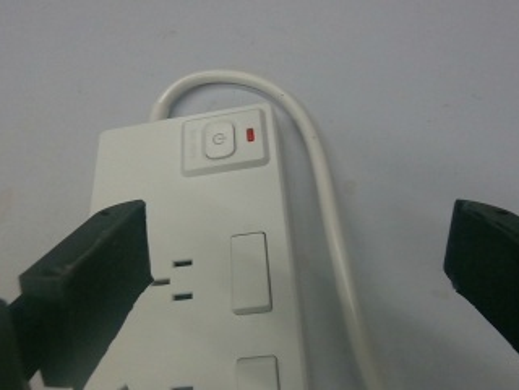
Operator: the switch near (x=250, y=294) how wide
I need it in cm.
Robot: 1.3 centimeters.
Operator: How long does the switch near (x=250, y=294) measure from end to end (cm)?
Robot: 2.9 centimeters.
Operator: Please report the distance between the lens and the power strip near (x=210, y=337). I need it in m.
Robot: 0.125 meters.
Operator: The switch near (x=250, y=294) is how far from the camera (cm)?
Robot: 12.8 centimeters.
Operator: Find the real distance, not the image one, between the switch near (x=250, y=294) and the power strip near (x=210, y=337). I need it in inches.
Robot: 0.8 inches.
